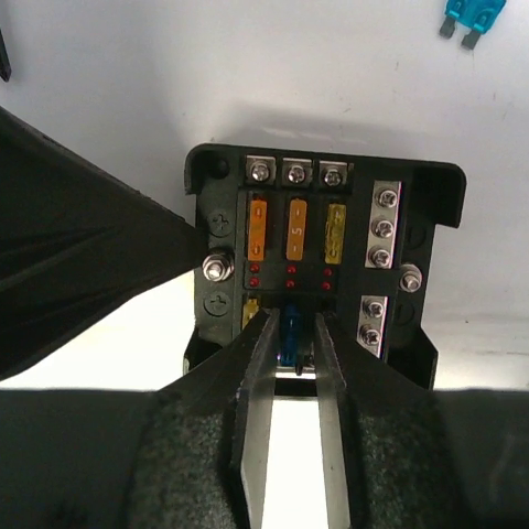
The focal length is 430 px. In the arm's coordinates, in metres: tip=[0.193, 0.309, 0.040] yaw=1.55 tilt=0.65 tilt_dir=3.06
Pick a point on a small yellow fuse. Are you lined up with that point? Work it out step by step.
Small yellow fuse: pixel (336, 209)
Going straight down, the gripper lands at: (287, 316)
Error right in the image ~ 0.017 m
Error up in the image ~ 0.037 m
Image right, in the arm's axes = (cos(yaw), sin(yaw)) = (cos(1.55), sin(1.55)) = (0.021, 1.000)
Image up, in the arm's axes = (-sin(yaw), cos(yaw)) = (-1.000, 0.021)
Move = error right * image right + error up * image up = 0.017 * (0.021, 1.000) + 0.037 * (-1.000, 0.021) = (-0.037, 0.018) m
New position = tip + move = (0.193, 0.309) + (-0.037, 0.018) = (0.156, 0.327) m
Distance to move = sqrt((-0.037)**2 + 0.018**2) = 0.041 m
Lined up (within 0.02 m)? 0.041 >= 0.02, so no
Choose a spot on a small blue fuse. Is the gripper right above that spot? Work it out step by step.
Small blue fuse: pixel (468, 17)
Going straight down, the gripper lands at: (287, 316)
Error right in the image ~ 0.068 m
Error up in the image ~ 0.104 m
Image right, in the arm's axes = (cos(yaw), sin(yaw)) = (cos(1.55), sin(1.55)) = (0.021, 1.000)
Image up, in the arm's axes = (-sin(yaw), cos(yaw)) = (-1.000, 0.021)
Move = error right * image right + error up * image up = 0.068 * (0.021, 1.000) + 0.104 * (-1.000, 0.021) = (-0.103, 0.070) m
New position = tip + move = (0.193, 0.309) + (-0.103, 0.070) = (0.090, 0.379) m
Distance to move = sqrt((-0.103)**2 + 0.070**2) = 0.125 m
Lined up (within 0.02 m)? 0.125 >= 0.02, so no
